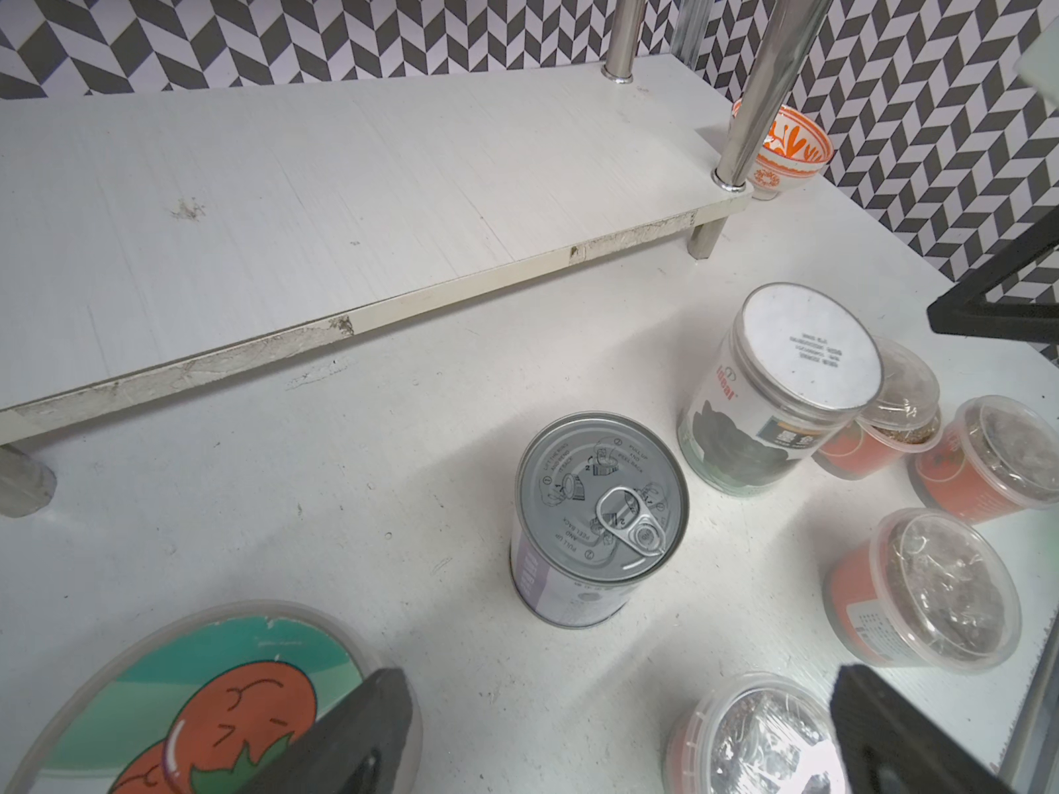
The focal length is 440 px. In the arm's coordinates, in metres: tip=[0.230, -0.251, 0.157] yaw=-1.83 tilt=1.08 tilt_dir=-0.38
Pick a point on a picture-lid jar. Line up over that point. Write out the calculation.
Picture-lid jar: at (202, 686)
Spot straight below the gripper: (531, 713)
Gap right in the image ≈ -0.100 m
Gap up in the image ≈ 0.001 m
Image right, in the arm's axes = (cos(yaw), sin(yaw)) = (cos(-1.83), sin(-1.83)) = (-0.256, -0.967)
Image up, in the arm's axes = (-sin(yaw), cos(yaw)) = (0.967, -0.256)
Move = gap right × image right + gap up × image up = -0.100 × (-0.256, -0.967) + 0.001 × (0.967, -0.256) = (0.027, 0.096) m
New position = tip + move = (0.230, -0.251) + (0.027, 0.096) = (0.257, -0.155) m
Length of the move = √(0.027² + 0.096²) = 0.100 m
Already lined up (within 0.02 m)? 0.100 ≥ 0.02, so no
